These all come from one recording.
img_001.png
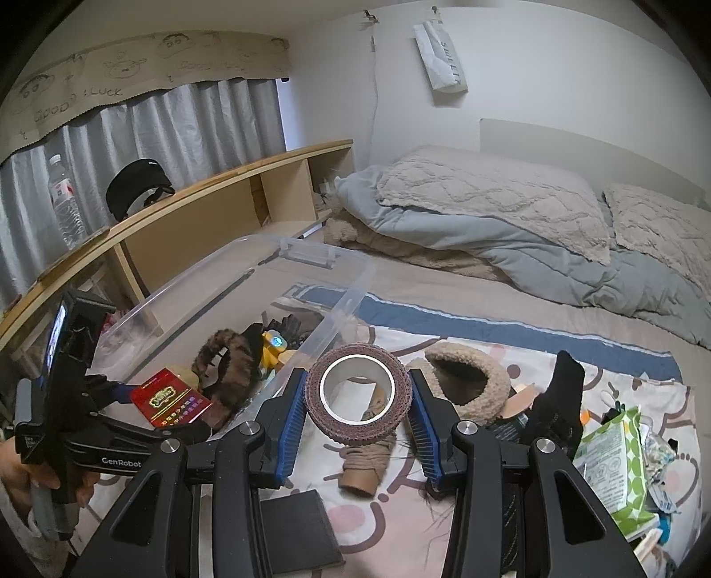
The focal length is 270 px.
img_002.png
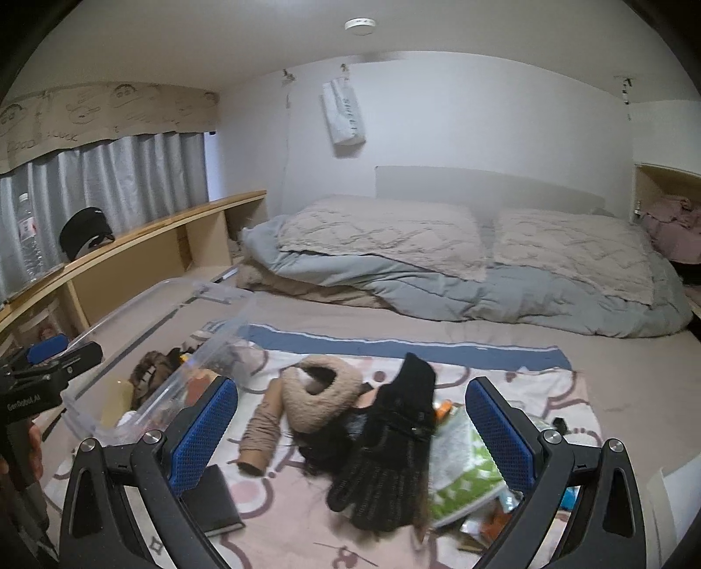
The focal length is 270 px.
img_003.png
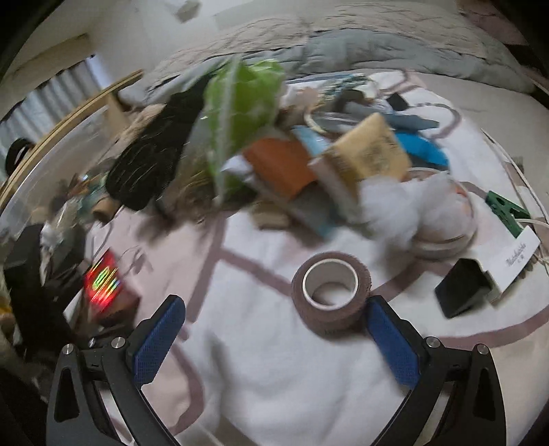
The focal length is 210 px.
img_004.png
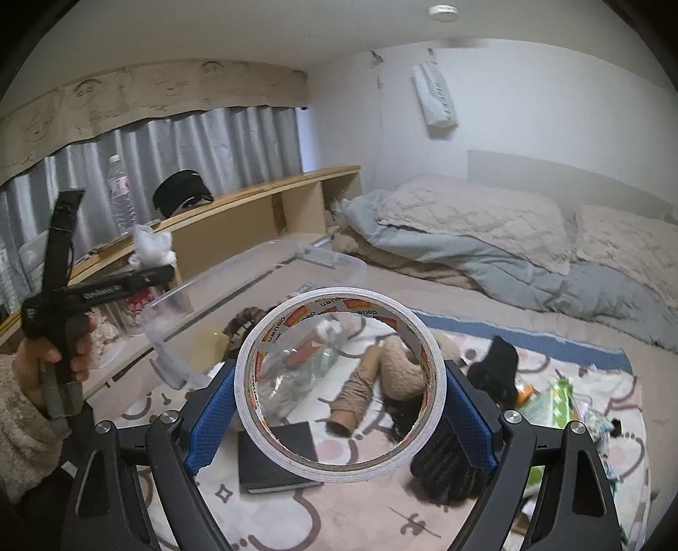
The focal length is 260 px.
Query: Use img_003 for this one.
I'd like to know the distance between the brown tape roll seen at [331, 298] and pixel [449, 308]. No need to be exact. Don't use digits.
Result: Three inches.
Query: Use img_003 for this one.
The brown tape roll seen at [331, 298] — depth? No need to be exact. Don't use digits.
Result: Five inches.
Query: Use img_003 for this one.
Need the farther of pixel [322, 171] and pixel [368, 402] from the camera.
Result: Pixel [322, 171].
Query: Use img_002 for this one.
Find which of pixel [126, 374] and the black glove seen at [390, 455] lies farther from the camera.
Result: Pixel [126, 374].
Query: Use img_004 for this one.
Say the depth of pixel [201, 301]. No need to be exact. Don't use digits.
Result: Eighteen inches.
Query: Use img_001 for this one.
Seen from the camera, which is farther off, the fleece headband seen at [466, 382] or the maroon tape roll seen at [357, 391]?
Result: The maroon tape roll.
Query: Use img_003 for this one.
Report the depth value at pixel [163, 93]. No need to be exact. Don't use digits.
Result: Twenty-three inches.
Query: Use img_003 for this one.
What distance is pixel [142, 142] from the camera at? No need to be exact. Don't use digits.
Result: Eight inches.
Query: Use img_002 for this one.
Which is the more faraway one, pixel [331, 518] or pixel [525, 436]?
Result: Pixel [331, 518].
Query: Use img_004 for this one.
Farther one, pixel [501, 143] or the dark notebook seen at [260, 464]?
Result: Pixel [501, 143].
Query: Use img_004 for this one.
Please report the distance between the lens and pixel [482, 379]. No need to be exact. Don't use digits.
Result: Thirteen inches.
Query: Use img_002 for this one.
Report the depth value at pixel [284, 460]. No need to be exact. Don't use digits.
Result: Fifteen inches.
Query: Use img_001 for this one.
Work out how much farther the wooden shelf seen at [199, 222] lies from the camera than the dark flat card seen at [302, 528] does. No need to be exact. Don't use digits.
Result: Twenty-three inches.
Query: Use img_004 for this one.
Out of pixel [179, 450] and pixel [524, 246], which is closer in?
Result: Pixel [179, 450].
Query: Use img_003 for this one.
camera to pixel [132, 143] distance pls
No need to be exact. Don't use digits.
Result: Eight inches.
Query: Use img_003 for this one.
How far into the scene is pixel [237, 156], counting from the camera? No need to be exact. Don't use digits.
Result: Six inches.
